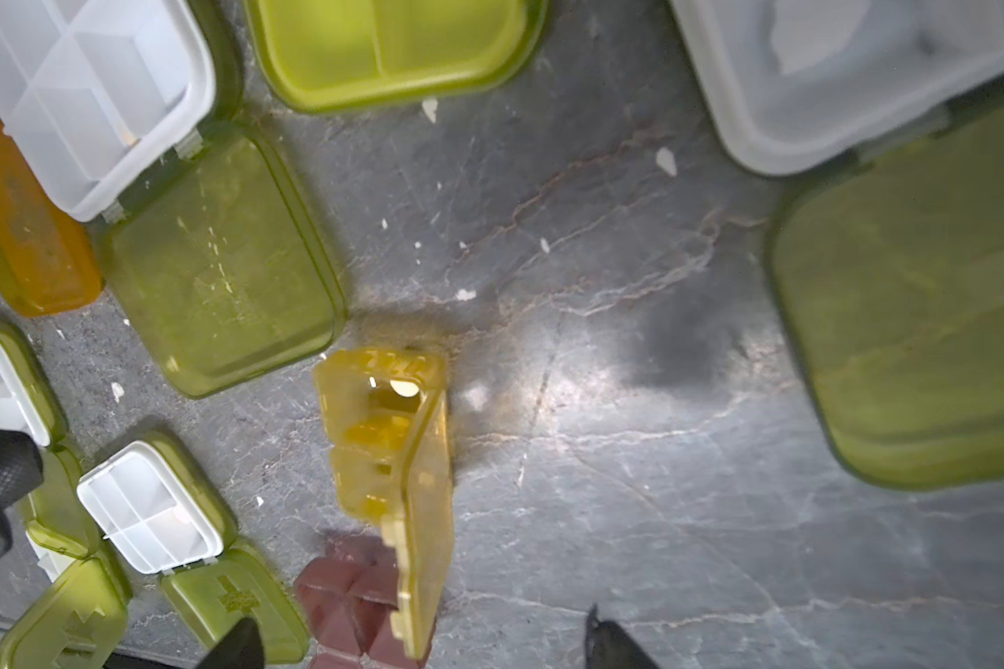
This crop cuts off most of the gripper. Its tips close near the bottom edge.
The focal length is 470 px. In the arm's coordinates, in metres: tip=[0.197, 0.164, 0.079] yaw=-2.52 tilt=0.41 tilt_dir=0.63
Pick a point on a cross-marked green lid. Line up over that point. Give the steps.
Cross-marked green lid: pixel (947, 263)
Spot straight below the gripper: (526, 436)
Offset right in the picture ≈ 0.081 m
Offset up in the picture ≈ 0.064 m
Picture right, in the arm's axes = (cos(yaw), sin(yaw)) = (cos(-2.52), sin(-2.52)) = (-0.813, -0.582)
Picture up, in the arm's axes = (-sin(yaw), cos(yaw)) = (0.582, -0.813)
Move = offset right × picture right + offset up × picture up = 0.081 × (-0.813, -0.582) + 0.064 × (0.582, -0.813) = (-0.029, -0.099) m
Goal = tip + move = (0.197, 0.164) + (-0.029, -0.099) = (0.168, 0.065) m
Length of the move = √((-0.029)² + (-0.099)²) = 0.103 m
Lined up already (within 0.02 m)? 0.103 ≥ 0.02, so no
